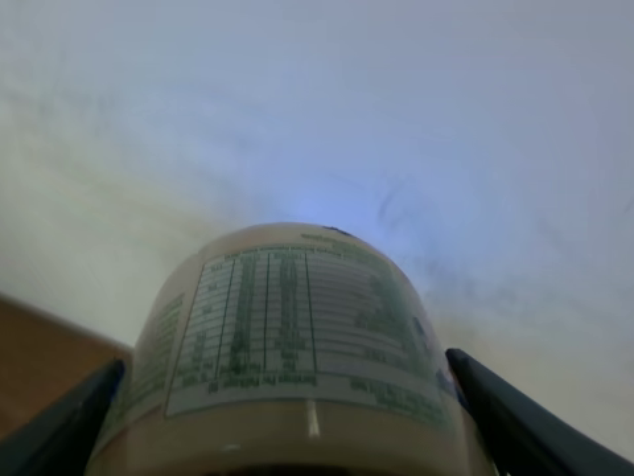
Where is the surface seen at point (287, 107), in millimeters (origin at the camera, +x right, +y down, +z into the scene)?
(-12, -51, 169)

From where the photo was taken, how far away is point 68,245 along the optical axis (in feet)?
0.74

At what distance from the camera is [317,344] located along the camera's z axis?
0.07 metres

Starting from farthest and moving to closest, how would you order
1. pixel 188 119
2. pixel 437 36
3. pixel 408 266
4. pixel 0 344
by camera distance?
pixel 0 344
pixel 408 266
pixel 188 119
pixel 437 36

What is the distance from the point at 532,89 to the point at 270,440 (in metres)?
0.15

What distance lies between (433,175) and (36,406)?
0.773 feet

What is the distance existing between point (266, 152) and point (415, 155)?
0.199 ft

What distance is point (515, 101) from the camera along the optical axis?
0.16m

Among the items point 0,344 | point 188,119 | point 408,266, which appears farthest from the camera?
point 0,344

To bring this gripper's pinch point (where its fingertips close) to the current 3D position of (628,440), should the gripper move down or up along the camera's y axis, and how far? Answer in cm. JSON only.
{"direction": "down", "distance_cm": 7.4}

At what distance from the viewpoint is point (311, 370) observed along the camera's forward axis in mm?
63

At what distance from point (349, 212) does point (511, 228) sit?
0.07 meters

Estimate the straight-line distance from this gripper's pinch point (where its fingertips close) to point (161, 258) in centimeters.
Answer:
14.9

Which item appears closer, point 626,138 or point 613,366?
point 626,138

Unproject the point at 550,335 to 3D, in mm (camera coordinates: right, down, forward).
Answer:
(110, 46, 212)

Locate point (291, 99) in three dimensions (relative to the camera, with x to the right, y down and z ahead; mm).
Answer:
(-10, -54, 167)

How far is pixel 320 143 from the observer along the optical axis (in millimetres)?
175

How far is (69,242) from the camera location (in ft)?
0.74

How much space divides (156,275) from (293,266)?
169mm

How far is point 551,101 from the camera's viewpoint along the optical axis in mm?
156

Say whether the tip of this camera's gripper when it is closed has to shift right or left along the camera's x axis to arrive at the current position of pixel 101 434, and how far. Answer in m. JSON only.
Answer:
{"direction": "left", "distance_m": 0.025}

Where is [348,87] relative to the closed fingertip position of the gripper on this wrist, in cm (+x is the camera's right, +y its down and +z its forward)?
(2.0, -9.1, 6.7)

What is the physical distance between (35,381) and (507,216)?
0.849ft

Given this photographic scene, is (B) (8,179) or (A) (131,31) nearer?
(A) (131,31)

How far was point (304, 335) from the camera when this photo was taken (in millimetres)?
68

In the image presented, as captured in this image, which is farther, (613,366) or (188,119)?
(613,366)

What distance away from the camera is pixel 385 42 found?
152 millimetres
